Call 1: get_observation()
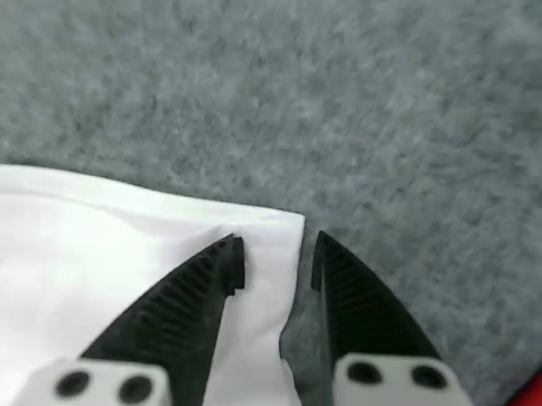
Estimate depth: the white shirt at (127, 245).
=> 123 mm
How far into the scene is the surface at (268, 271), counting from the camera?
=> 128 mm
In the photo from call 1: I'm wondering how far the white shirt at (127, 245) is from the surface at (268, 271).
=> 46 mm
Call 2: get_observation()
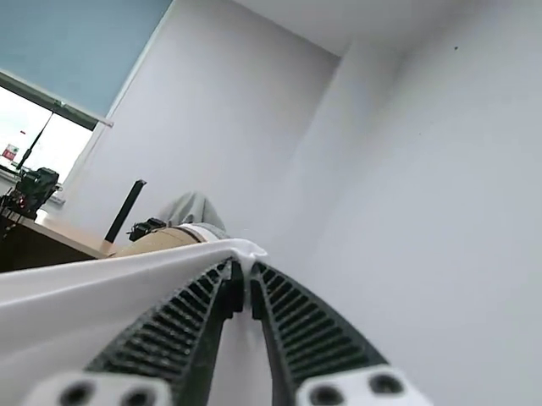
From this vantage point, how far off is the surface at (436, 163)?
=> 1354 mm
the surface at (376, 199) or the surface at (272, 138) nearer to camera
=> The surface at (376, 199)
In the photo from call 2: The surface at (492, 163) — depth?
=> 1116 mm
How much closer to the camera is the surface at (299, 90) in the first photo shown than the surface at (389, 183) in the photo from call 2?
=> 1460 mm
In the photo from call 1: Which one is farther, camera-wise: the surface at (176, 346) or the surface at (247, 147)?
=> The surface at (247, 147)
